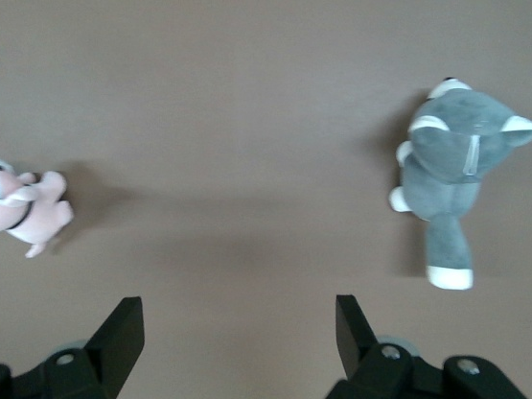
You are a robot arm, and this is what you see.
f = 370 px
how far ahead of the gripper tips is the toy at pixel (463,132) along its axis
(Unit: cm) Approx. 26.7 centimeters.
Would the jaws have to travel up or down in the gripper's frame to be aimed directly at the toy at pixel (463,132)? Up.
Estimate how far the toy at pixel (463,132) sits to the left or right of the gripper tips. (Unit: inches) Right 9.5 inches.
